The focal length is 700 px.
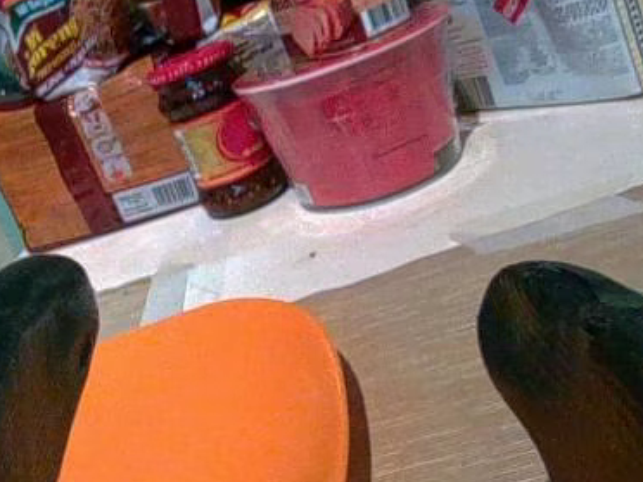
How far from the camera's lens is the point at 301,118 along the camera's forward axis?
38.3cm

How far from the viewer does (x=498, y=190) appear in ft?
1.195

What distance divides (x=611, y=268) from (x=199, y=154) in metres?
0.275

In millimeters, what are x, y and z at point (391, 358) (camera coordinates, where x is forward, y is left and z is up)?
(254, -24, -42)

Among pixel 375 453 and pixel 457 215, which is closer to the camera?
pixel 375 453

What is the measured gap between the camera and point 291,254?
381 millimetres

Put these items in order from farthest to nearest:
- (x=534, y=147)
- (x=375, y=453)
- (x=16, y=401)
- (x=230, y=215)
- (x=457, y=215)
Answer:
1. (x=230, y=215)
2. (x=534, y=147)
3. (x=457, y=215)
4. (x=375, y=453)
5. (x=16, y=401)

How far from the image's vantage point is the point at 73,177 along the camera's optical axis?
0.511m

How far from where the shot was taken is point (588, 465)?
85 mm

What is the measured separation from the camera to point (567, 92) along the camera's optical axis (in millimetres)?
435

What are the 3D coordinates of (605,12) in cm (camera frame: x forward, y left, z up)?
(38.9, -15.3, 12.4)

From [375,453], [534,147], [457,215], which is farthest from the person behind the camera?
[534,147]

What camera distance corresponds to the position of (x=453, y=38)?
46.7 centimetres

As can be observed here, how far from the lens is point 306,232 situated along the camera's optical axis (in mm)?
403

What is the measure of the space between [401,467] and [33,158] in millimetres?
410

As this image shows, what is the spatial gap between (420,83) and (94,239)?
0.969 ft

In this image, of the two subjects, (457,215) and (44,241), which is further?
(44,241)

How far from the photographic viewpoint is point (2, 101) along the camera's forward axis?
1.701ft

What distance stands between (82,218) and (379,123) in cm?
27.0

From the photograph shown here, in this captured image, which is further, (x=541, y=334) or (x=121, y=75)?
(x=121, y=75)

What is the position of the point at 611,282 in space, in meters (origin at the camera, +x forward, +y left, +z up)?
(0.090, -0.036, -0.005)

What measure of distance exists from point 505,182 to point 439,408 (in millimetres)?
180

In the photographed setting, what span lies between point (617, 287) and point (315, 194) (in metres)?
0.330
